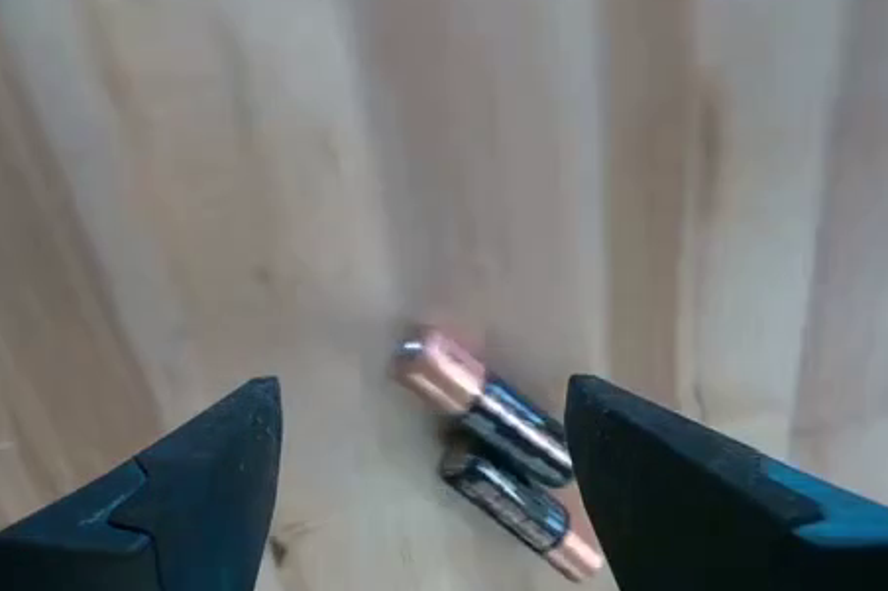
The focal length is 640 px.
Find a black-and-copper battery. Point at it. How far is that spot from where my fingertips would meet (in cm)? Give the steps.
Where the fingertips would meet: at (433, 402), depth ≈ 10.9 cm
Black-and-copper battery: at (441, 370), depth ≈ 14.3 cm
Forward = object depth - fingertip depth = 14.3 - 10.9 = 3.4 cm
Right of the fingertips ≈ 0.5 cm
Down from the fingertips ≈ -0.1 cm
Total distance = √(forward² + right² + down²) = √(3.4² + 0.5² + (-0.1)²) = 3.4 cm
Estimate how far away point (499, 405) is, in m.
0.144
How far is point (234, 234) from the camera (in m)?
0.130
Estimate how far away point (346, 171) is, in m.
0.126
